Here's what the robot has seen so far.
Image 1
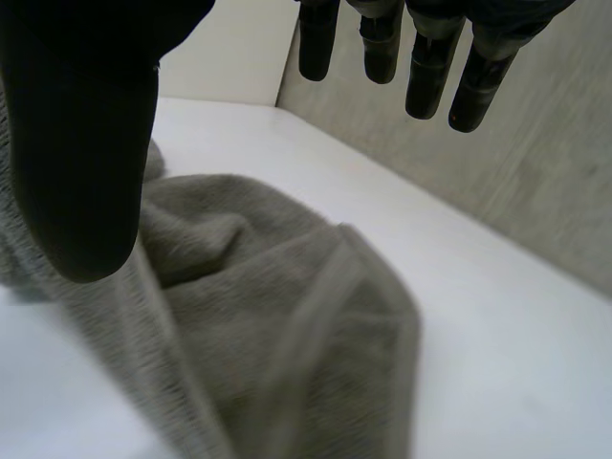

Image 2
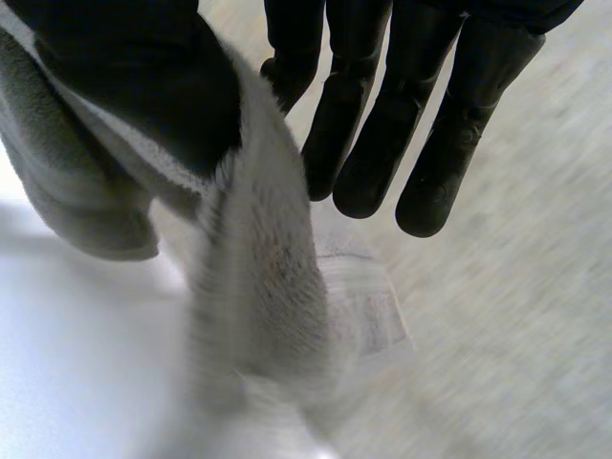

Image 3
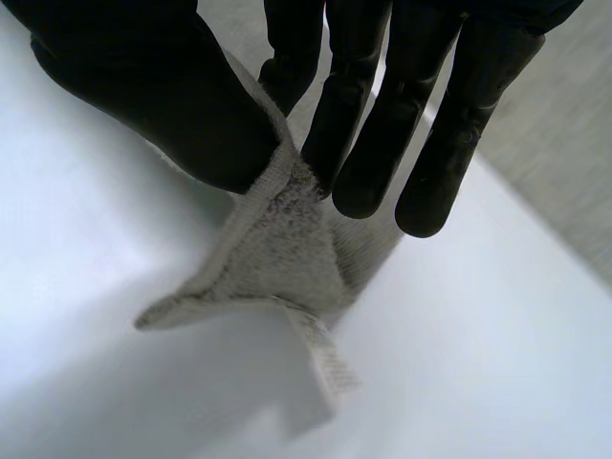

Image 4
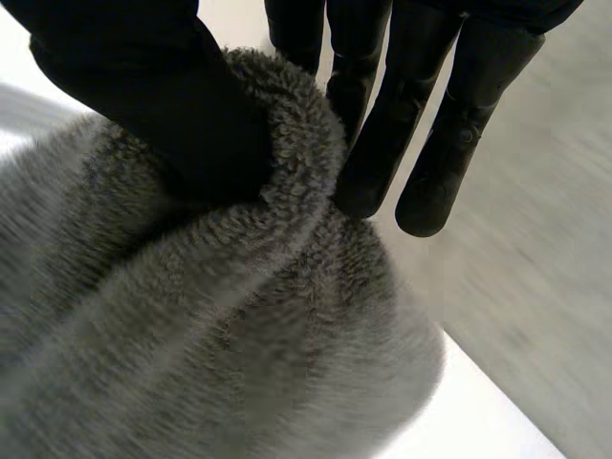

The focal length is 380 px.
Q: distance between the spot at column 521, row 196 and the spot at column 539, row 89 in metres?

0.162

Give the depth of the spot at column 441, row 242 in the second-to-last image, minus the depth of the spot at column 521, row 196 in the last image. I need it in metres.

-0.195

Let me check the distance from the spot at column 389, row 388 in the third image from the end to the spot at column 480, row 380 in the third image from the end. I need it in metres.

0.123

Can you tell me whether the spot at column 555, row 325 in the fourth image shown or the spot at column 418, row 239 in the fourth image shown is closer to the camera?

spot at column 555, row 325 in the fourth image shown

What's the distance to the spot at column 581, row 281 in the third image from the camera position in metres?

0.478

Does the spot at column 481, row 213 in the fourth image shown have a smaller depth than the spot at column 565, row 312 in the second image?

No

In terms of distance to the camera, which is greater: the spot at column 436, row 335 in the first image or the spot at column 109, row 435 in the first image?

spot at column 436, row 335 in the first image

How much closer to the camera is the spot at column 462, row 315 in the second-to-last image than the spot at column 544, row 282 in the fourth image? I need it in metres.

0.208

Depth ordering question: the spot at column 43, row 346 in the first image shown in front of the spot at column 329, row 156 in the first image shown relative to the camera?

Yes

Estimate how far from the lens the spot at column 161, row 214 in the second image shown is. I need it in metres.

0.736

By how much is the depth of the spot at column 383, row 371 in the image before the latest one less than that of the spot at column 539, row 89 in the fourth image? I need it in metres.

0.294

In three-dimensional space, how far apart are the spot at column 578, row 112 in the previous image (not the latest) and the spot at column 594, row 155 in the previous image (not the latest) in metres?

0.061

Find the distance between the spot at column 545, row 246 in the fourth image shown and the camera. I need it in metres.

0.533

